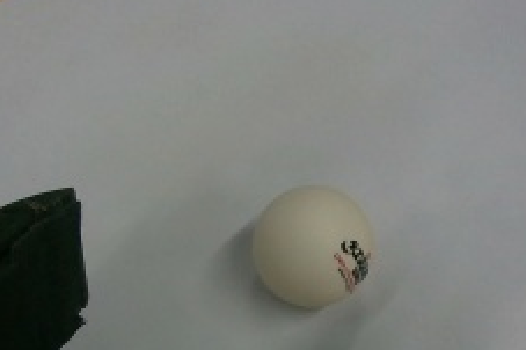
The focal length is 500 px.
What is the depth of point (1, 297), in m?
0.065
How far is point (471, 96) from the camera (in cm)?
23.9
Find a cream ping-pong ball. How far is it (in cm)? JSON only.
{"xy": [311, 235], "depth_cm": 15.2}
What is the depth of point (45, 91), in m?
0.225
